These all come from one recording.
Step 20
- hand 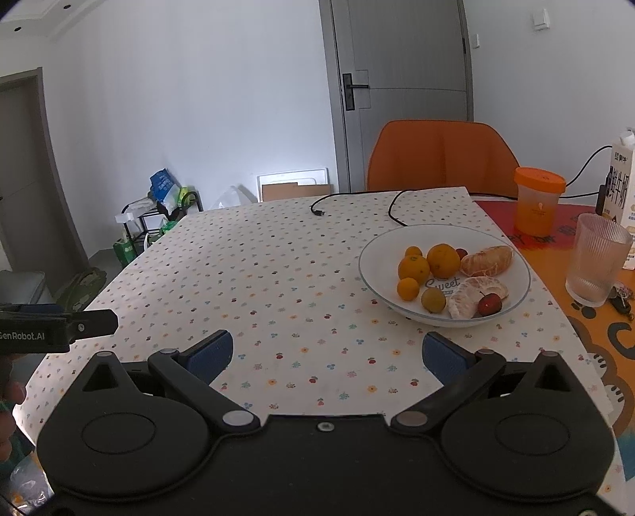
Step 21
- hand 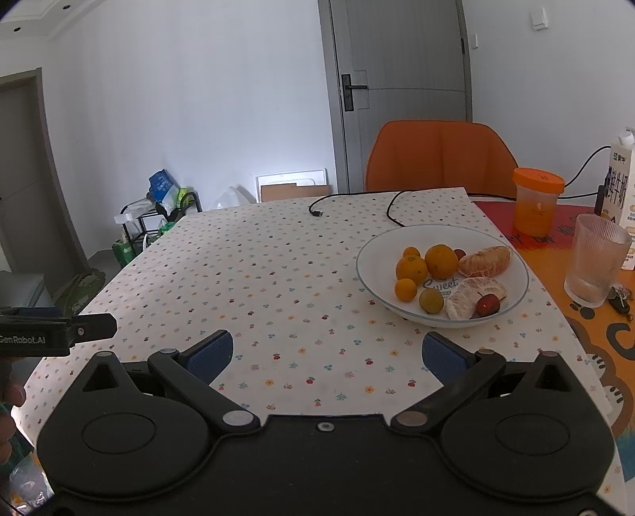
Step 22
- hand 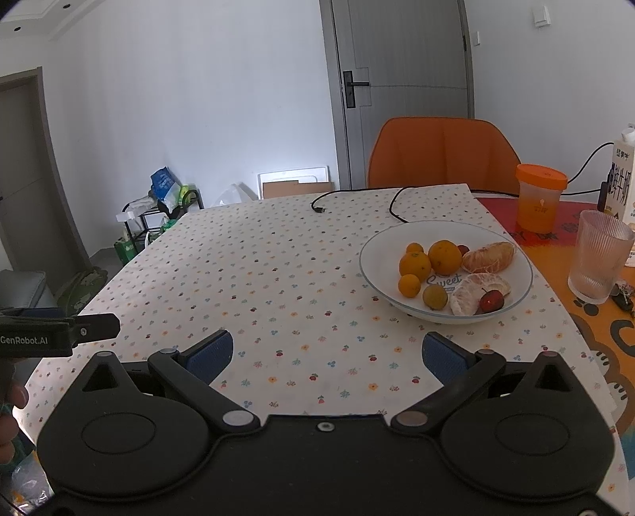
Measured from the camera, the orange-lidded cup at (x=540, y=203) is forty centimetres away.
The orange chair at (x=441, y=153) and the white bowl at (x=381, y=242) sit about fifty-seven centimetres from each other.
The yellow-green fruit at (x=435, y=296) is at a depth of twenty-nine centimetres.
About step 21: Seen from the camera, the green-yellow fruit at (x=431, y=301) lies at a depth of twenty-nine centimetres.
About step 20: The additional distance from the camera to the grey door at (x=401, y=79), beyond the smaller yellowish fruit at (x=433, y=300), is one hundred eighteen centimetres.
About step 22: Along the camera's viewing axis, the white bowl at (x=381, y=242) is thirty-eight centimetres out.
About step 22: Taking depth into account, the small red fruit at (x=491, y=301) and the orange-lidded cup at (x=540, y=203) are twenty-eight centimetres apart.
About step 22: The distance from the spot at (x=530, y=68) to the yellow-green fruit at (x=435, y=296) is one hundred twenty-two centimetres.
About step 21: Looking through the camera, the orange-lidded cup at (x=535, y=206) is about forty-one centimetres away.
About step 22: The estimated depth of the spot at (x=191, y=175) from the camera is one hundred eighty-eight centimetres.
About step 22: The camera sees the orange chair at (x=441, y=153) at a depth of seventy-nine centimetres.
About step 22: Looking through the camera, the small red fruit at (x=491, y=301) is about twenty-six centimetres away.
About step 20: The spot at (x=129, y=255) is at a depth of one hundred ninety-five centimetres.
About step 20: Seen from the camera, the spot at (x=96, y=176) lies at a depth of one hundred eighty-nine centimetres.
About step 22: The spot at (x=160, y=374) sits seven centimetres from the camera.
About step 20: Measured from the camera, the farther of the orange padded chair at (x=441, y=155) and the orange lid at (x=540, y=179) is the orange padded chair.
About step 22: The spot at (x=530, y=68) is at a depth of eighty centimetres.
